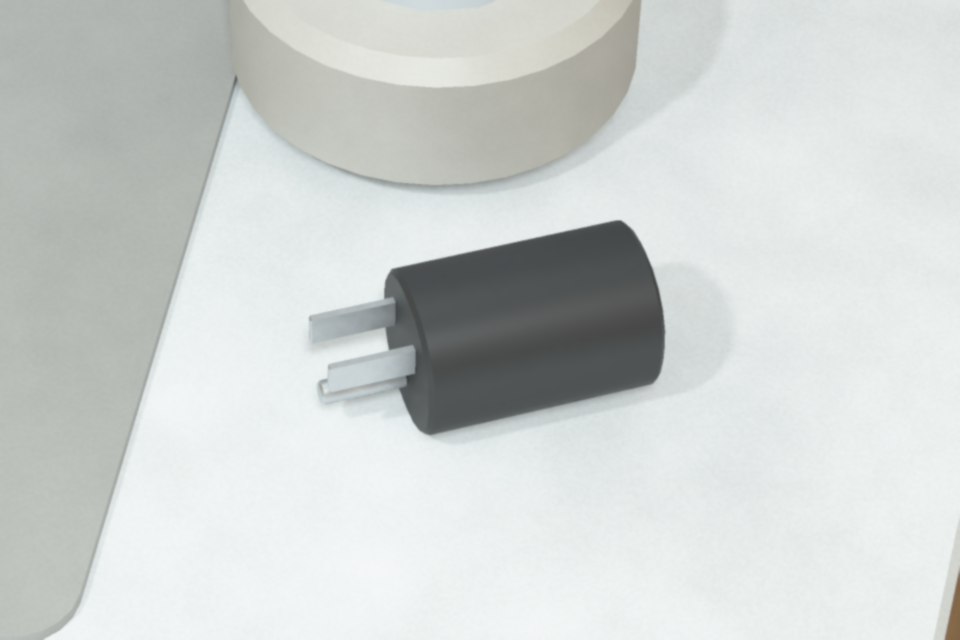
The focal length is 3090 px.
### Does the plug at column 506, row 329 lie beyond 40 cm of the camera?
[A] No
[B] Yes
[B] Yes

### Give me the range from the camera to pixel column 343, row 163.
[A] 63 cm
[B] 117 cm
[A] 63 cm

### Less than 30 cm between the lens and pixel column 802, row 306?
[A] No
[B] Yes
[A] No

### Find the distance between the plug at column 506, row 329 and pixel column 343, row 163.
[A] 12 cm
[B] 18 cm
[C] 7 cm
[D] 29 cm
[C] 7 cm

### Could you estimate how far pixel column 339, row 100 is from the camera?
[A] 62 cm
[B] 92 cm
[A] 62 cm

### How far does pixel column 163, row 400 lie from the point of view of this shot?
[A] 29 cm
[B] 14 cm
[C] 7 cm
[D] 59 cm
[D] 59 cm

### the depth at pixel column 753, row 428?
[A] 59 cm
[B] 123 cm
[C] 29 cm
[A] 59 cm

